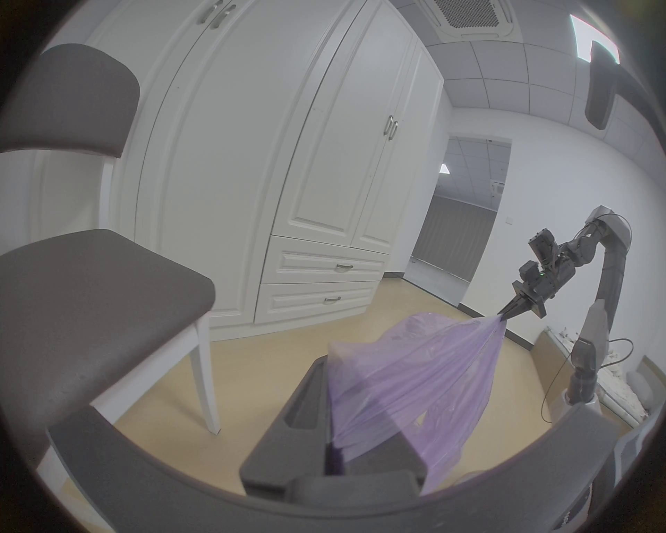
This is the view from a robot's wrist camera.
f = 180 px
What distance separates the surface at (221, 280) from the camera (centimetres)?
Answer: About 52.3 cm.
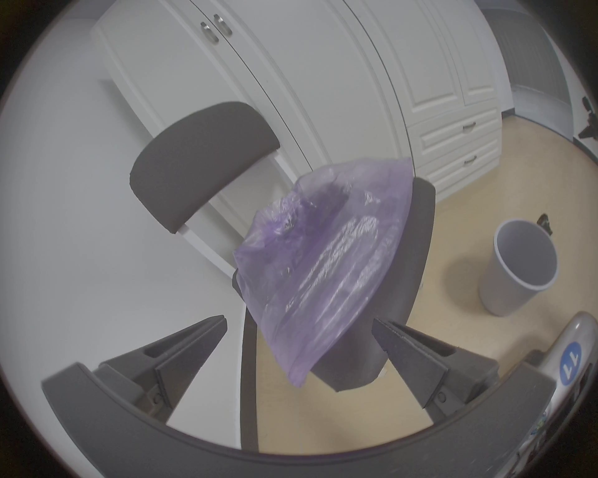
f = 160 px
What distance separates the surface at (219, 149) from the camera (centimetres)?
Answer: About 33.0 cm.
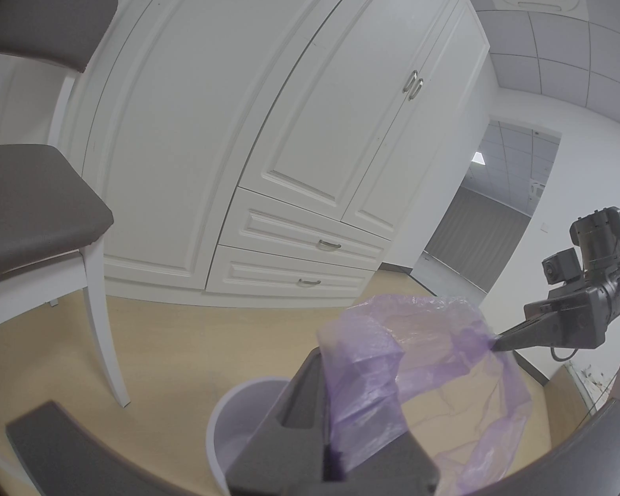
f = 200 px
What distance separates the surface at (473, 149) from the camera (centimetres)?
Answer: About 186.1 cm.
